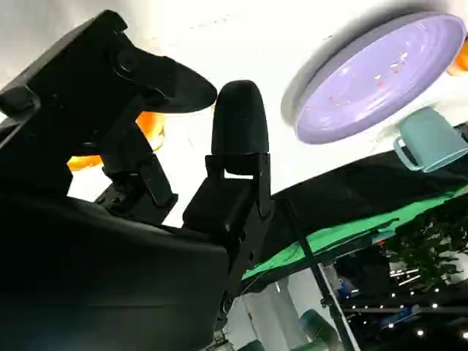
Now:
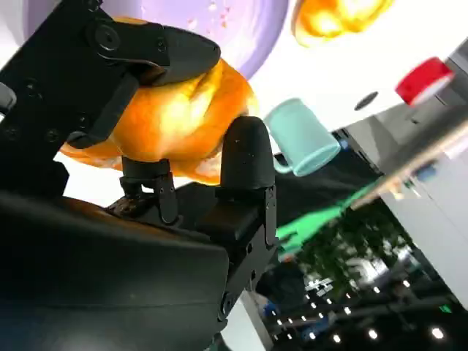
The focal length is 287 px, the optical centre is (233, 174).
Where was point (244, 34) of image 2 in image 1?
[408, 72]
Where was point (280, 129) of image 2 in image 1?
[412, 134]
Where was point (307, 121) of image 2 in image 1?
[440, 127]
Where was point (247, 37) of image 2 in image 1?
[409, 74]
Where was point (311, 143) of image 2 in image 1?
[443, 147]
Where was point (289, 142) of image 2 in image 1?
[421, 145]
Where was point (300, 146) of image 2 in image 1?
[431, 147]
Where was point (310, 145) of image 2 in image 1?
[442, 149]
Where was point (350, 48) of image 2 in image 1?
out of view
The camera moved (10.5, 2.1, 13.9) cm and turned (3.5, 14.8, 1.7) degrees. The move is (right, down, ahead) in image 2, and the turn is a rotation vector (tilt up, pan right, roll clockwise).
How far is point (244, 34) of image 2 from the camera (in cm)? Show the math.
Match in image 1: (408, 72)
Lens distortion: small
With the camera's turn undone = (408, 72) rotated by (-3.5, -14.8, -1.7) degrees = (314, 98)
Shift in x = 314 - 244 = 70 px
Pixels from centre = 314 - 233 = 81 px
Depth = (focal length * move right - pixels from centre * move ahead) / shift = (287 * 10.5 - 81 * 13.9) / 70 = (3013.5 - 1125.9) / 70 = 1887.6 / 70 = 27.0 cm
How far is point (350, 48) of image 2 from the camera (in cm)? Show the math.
Match in image 1: out of view, so can't triangulate
Estimated depth: about 37.7 cm
